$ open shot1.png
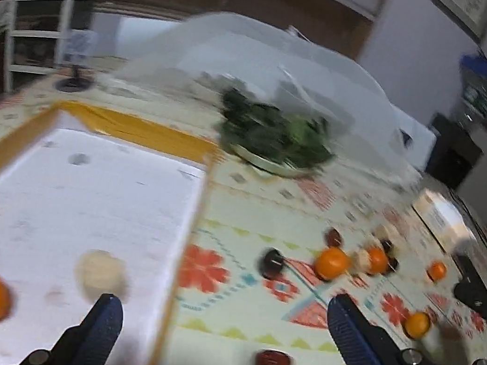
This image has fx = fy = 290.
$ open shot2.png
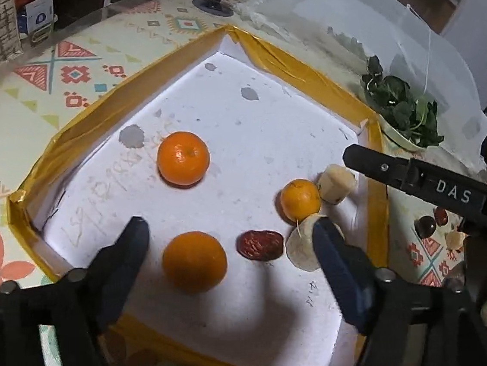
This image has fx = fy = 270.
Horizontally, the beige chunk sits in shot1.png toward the left.
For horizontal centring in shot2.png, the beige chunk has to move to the left.
